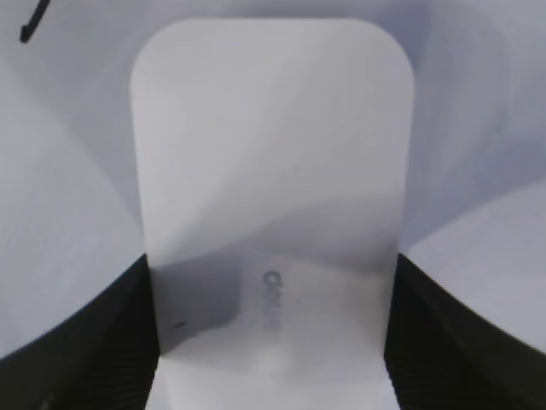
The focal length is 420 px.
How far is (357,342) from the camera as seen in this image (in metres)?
0.109

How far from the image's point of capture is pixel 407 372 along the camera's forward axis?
0.317ft

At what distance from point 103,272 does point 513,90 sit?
147mm

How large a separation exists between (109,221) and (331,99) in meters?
0.092

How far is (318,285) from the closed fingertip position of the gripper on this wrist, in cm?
2.2

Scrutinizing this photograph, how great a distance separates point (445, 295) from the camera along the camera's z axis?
9.2cm

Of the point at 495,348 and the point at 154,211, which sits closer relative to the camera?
the point at 495,348

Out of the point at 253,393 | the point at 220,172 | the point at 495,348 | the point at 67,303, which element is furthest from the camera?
the point at 67,303

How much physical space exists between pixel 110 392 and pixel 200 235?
36 mm

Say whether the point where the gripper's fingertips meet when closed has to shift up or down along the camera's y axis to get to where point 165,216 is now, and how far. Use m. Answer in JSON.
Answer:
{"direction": "up", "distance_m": 0.019}

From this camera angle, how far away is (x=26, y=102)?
126 millimetres

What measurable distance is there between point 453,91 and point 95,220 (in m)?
0.121

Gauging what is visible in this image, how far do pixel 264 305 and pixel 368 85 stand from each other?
5.8cm

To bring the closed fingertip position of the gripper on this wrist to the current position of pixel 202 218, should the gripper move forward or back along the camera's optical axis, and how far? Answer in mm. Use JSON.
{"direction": "back", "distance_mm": 24}

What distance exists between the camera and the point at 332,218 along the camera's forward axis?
9.7 centimetres

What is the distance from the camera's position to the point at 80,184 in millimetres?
137

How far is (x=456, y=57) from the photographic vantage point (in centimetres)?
12.1

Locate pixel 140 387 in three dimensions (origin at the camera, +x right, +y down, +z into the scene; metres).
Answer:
(-0.030, 0.045, 0.096)

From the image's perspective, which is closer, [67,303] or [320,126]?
[320,126]

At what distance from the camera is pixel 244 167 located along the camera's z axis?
0.093m

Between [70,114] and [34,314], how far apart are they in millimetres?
82

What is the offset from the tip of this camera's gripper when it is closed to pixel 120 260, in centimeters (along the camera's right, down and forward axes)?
(-5.3, 0.0, 2.8)

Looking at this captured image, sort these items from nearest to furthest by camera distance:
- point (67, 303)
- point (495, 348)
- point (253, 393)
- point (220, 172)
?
point (495, 348) → point (220, 172) → point (253, 393) → point (67, 303)

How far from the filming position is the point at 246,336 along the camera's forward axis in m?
0.108

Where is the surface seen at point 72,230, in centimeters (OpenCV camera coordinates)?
(-6.9, 1.4, 14.4)

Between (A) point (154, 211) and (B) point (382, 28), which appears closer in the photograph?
(A) point (154, 211)

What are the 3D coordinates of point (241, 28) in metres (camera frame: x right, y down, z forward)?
(-0.007, -0.032, 0.085)
